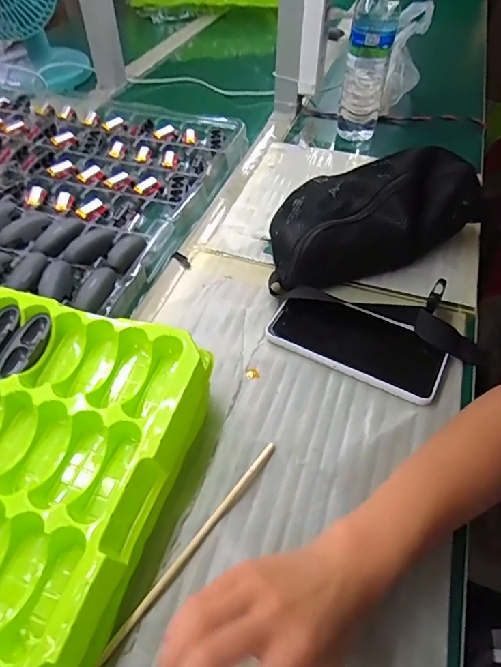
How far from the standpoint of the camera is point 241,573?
0.834 ft

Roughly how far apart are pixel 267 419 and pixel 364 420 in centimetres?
8.5

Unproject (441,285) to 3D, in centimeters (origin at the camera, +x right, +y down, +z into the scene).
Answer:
(19.3, -4.9, 46.3)

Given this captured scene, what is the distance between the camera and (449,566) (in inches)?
12.42

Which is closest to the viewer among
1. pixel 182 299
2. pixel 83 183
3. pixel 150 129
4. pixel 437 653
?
pixel 437 653

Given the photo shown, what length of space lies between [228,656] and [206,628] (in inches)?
0.61

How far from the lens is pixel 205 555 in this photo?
32.9 cm

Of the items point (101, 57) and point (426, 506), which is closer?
point (426, 506)

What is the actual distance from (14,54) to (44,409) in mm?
879

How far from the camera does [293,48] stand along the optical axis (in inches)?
27.24

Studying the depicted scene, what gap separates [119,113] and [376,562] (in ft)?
2.397

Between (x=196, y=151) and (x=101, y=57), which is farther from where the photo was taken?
(x=101, y=57)

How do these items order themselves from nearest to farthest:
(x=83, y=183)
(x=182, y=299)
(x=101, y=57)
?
(x=182, y=299)
(x=83, y=183)
(x=101, y=57)

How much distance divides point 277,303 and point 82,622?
12.50 inches

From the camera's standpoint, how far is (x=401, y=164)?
1.850 ft

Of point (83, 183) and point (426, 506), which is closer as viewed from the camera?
point (426, 506)

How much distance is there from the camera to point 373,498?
12.42 inches

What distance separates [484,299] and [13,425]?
4.671 feet

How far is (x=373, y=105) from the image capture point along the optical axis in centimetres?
67.9

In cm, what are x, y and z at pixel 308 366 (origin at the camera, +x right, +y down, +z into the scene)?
(5.5, 3.2, 43.7)

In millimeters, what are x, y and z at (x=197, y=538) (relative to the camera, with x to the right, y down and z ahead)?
(-38, 149, 333)

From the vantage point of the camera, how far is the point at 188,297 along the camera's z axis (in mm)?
496

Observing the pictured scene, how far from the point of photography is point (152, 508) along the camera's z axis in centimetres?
32.4
